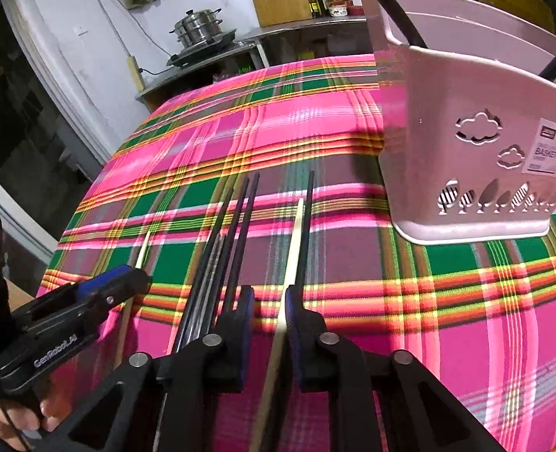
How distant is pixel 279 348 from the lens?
11.9 cm

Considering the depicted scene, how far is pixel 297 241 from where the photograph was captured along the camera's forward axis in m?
0.157

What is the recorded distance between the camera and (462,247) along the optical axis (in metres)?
0.118

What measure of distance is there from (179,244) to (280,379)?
5.26 inches

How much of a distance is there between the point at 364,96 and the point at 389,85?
6.67 inches

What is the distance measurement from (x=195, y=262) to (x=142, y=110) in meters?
1.399

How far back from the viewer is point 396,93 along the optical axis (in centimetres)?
9.9

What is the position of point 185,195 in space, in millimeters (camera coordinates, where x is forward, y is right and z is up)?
(228, -92, 31)

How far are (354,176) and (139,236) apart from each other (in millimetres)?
207

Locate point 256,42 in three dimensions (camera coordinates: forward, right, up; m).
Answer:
(0.876, -0.090, 0.853)

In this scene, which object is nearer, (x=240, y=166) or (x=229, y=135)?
(x=240, y=166)

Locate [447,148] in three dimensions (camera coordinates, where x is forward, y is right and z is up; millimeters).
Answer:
(82, 73, 34)

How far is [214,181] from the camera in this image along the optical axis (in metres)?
0.227

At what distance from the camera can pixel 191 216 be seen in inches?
8.11

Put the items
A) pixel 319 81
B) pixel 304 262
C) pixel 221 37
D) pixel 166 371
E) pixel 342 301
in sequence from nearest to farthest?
pixel 166 371, pixel 342 301, pixel 304 262, pixel 319 81, pixel 221 37

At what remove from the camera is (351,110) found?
0.775 ft

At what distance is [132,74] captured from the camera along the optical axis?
3.222 feet

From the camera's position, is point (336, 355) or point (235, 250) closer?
point (336, 355)

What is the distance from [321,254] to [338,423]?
0.108 m

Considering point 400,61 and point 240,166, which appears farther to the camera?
point 240,166

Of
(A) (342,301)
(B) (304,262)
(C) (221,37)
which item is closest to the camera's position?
(A) (342,301)

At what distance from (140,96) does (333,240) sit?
143.0 cm

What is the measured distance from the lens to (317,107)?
0.850 feet
